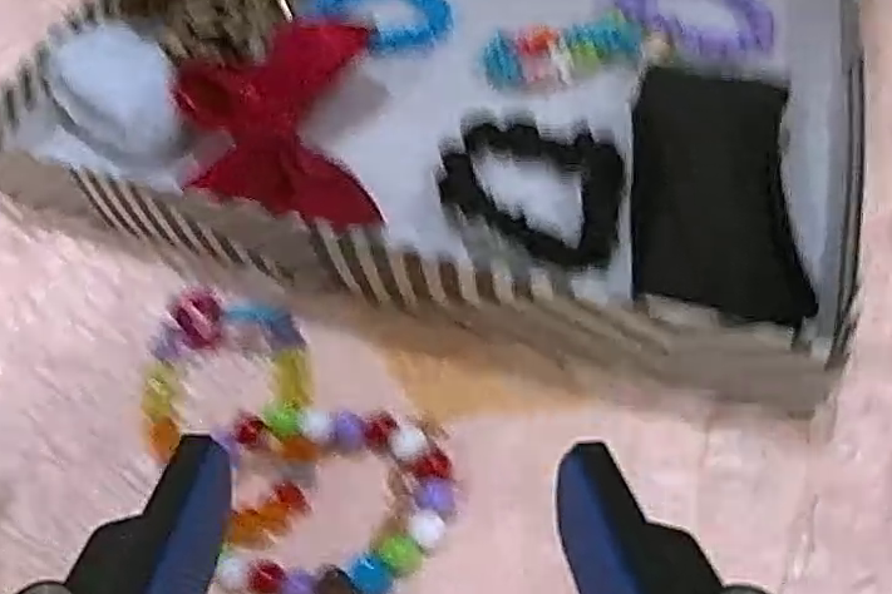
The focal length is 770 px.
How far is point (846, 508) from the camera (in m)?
0.163
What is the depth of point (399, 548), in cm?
18.0
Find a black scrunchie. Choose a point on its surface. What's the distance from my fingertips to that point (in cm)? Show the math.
Where the fingertips would meet: pixel (393, 468), depth ≈ 12.9 cm
Black scrunchie: pixel (584, 156), depth ≈ 24.7 cm
Forward = object depth − fingertip depth = 24.7 − 12.9 = 11.8 cm
Right of the fingertips ≈ 6.4 cm
Down from the fingertips ≈ -7.0 cm
Straight-line distance = √(forward² + right² + down²) = √(11.8² + 6.4² + (-7.0)²) = 15.1 cm
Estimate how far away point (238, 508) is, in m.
0.198
